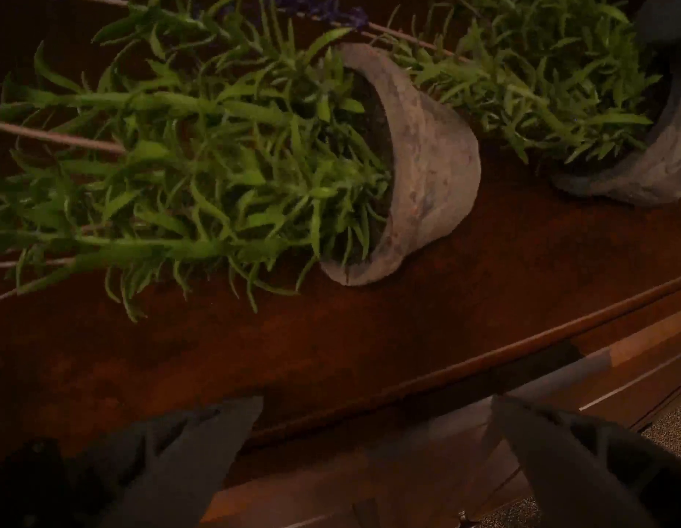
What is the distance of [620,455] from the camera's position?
0.063 m

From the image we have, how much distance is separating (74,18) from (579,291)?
38.1cm

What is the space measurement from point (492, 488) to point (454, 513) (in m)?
0.061

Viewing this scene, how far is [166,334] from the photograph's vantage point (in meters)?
0.165

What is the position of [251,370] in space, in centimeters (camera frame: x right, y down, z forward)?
(-3.8, 4.4, 14.7)

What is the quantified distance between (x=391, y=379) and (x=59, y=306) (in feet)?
0.614

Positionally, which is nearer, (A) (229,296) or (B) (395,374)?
(B) (395,374)

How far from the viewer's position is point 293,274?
0.184 m

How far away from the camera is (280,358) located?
0.149 meters

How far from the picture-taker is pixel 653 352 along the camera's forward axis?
0.158 meters

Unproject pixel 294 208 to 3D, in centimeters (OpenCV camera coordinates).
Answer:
(-1.4, -1.7, 10.8)

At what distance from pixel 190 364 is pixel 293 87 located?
0.117 meters

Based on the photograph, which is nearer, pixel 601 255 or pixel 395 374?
pixel 395 374

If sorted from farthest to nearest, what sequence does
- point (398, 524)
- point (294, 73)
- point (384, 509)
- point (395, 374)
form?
point (398, 524) → point (384, 509) → point (395, 374) → point (294, 73)

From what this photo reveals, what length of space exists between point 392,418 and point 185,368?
91 millimetres

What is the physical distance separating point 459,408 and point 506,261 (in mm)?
82

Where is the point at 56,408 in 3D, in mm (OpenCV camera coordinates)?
(-129, 62, 142)

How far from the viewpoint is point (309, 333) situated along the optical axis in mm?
157

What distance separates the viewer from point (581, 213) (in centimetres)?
20.0

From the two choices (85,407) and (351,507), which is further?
(351,507)

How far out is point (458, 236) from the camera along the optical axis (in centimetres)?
19.3

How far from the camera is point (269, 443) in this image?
0.129m

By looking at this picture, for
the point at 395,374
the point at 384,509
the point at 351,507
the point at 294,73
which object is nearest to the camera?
the point at 294,73
